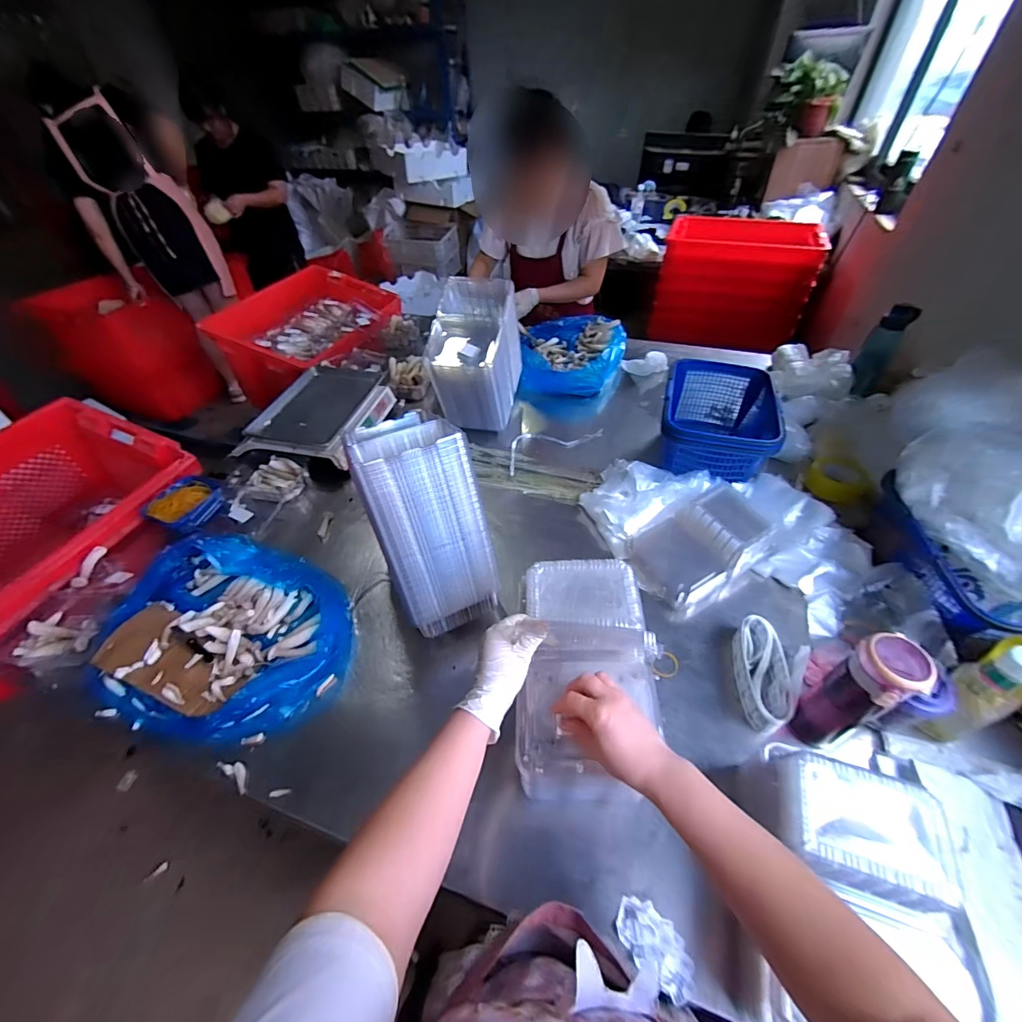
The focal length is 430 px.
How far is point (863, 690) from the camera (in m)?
0.556
